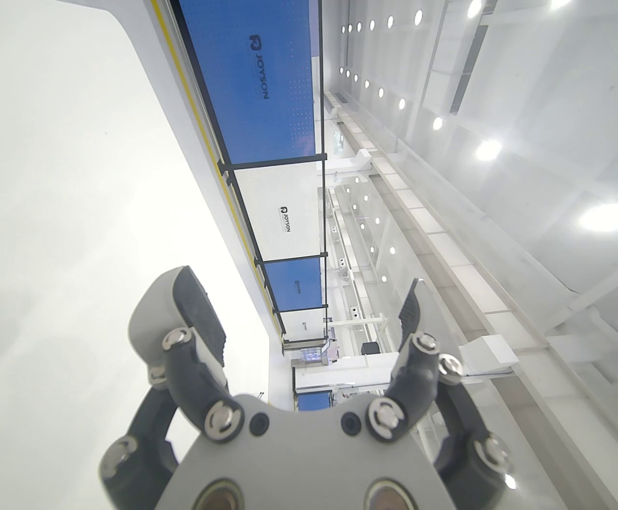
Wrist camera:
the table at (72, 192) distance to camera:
0.19 meters.
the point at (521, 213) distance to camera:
3.04 meters.
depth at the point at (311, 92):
1.60 meters.
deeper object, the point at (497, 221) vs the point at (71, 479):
The point at (497, 221).
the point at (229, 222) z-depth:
2.20 meters.
